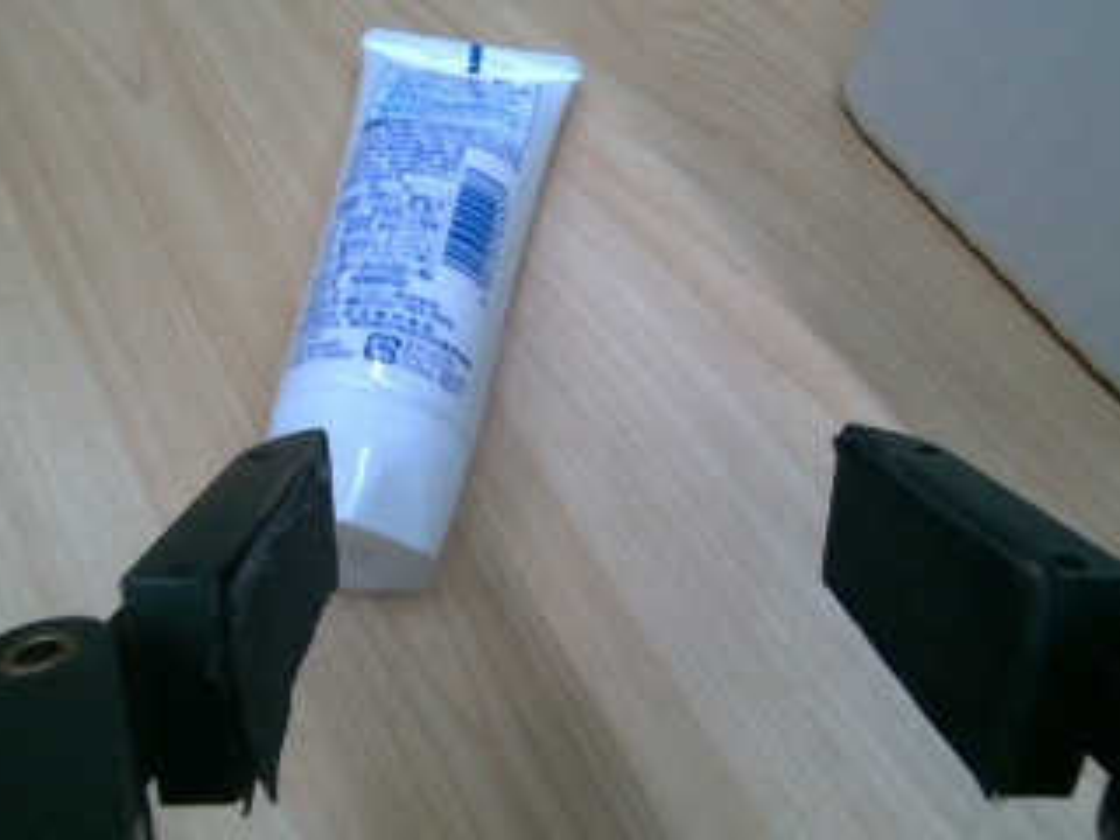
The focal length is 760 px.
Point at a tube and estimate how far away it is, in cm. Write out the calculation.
Pixel: (414, 299)
Endpoints: (309, 287), (503, 334)
Apparent size = √((503 - 309)² + (334 - 287)²) = 200 px
Actual size ≈ 4.1 cm
Depth = focal length · actual size / apparent size = 760 · 4.1 / 200 = 15.6 cm
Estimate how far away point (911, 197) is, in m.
0.211
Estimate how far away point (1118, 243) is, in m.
0.167
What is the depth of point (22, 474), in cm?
16.6
